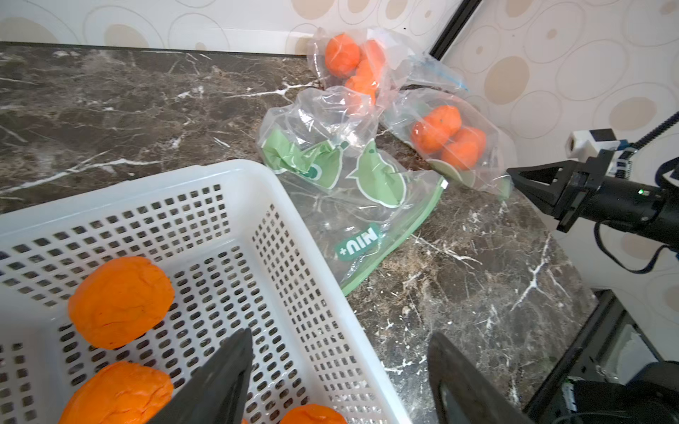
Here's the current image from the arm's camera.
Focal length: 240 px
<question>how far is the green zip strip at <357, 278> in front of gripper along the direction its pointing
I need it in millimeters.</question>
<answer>180</answer>
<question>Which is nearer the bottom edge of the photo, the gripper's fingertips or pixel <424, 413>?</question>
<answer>pixel <424, 413></answer>
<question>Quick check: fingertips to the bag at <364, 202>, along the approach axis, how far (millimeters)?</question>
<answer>237</answer>
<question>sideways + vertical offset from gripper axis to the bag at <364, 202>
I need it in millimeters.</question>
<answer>38 to the right, then 51 down</answer>
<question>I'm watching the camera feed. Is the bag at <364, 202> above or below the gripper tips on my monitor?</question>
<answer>above</answer>
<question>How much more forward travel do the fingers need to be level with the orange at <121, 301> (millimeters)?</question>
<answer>79</answer>
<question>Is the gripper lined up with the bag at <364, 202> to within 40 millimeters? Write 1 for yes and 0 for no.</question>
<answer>0</answer>
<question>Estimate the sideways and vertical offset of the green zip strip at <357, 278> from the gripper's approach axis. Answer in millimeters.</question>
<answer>26 to the right, then 128 down</answer>
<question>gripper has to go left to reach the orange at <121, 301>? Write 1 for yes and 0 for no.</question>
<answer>1</answer>
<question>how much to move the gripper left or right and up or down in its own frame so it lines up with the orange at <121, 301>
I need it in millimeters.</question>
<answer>175 to the left, then 60 down</answer>
